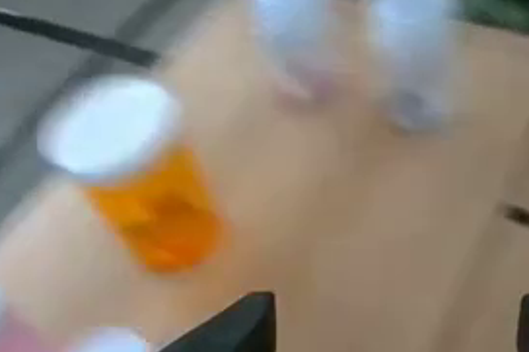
Input: How wide is the white cap located at (107,133), so I know how far to open the claw, in meters? Roughly is fine. Just the number.
Output: 0.04
Input: Estimate depth: the white cap located at (107,133). Give it in meters. Roughly is fine. Just the number.
Output: 0.21
